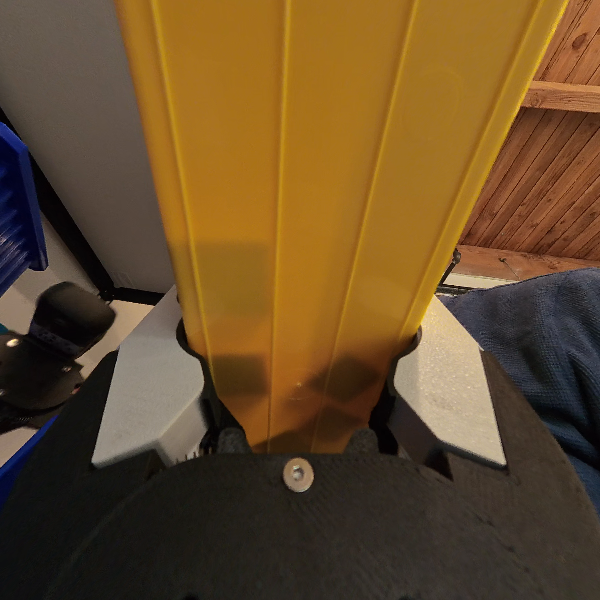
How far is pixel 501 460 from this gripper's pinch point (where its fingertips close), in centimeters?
11.8

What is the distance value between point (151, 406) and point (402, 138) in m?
0.089

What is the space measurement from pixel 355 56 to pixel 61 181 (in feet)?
2.999

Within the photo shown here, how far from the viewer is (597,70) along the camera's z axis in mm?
1516

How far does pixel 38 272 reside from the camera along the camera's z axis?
0.695 m

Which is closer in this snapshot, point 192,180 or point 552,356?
point 192,180

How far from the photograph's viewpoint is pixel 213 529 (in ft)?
0.139

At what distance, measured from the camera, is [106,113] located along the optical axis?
1.744 ft

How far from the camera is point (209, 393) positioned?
7.2 centimetres

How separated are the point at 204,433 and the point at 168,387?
18 mm

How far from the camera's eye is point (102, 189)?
25.97 inches

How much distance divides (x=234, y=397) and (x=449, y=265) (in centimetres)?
226.7

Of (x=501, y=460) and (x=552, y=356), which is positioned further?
(x=552, y=356)

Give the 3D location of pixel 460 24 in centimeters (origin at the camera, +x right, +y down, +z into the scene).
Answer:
(3.0, -5.1, 4.7)

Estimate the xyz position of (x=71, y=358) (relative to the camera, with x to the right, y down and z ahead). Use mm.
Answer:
(-197, 50, 217)

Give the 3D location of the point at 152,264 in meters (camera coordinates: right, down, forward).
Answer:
(-0.492, -0.118, 0.839)

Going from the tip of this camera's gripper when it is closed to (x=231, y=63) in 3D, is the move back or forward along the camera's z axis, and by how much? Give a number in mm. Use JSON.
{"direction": "back", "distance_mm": 103}

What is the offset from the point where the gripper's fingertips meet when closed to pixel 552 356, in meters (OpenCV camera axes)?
(0.172, 0.054, 0.020)

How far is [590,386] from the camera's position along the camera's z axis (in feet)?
0.703

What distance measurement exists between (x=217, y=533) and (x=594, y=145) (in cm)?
288.7

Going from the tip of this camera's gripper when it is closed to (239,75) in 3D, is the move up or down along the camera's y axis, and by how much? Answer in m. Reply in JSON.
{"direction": "up", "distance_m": 0.029}

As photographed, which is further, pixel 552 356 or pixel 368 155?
pixel 552 356

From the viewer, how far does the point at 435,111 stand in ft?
0.176

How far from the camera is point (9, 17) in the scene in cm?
43.6

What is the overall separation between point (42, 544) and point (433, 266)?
0.103 meters
